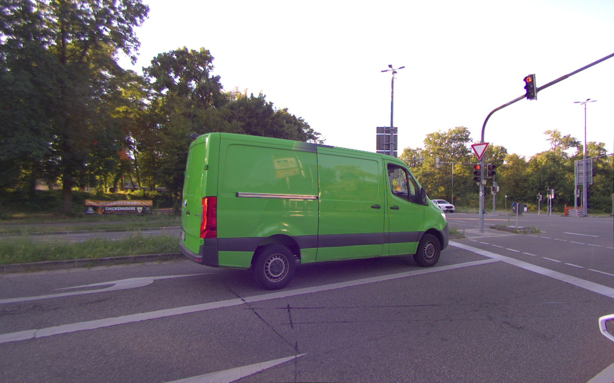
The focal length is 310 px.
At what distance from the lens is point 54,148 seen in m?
19.5

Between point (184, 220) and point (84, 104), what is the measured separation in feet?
56.6

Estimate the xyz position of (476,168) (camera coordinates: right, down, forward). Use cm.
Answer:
(4074, -588, 7648)

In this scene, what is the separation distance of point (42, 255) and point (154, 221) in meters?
11.7

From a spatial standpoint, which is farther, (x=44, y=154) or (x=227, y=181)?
(x=44, y=154)

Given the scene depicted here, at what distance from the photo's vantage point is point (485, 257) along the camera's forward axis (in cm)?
766

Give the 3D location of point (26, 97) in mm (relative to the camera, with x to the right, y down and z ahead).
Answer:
(-14149, -4634, 15736)

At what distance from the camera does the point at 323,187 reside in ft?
17.8

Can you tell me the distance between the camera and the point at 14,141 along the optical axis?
1546 centimetres

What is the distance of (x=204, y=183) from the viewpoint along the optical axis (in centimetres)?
442

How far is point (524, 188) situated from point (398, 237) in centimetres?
6846

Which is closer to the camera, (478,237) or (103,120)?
(478,237)

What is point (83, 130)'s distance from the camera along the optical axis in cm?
1987

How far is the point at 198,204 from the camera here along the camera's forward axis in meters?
4.45

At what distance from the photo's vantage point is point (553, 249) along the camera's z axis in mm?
9052

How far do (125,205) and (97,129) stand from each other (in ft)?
17.6

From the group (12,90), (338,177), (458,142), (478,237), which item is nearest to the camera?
(338,177)

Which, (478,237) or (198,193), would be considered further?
(478,237)

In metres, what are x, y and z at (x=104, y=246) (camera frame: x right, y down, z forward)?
(-4.42, 1.09, 6.77)

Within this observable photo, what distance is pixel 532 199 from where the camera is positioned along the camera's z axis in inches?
2364

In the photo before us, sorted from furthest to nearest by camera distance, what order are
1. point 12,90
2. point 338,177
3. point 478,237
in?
point 12,90 > point 478,237 > point 338,177

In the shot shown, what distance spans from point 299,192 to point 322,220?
0.63m

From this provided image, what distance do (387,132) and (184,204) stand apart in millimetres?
29958
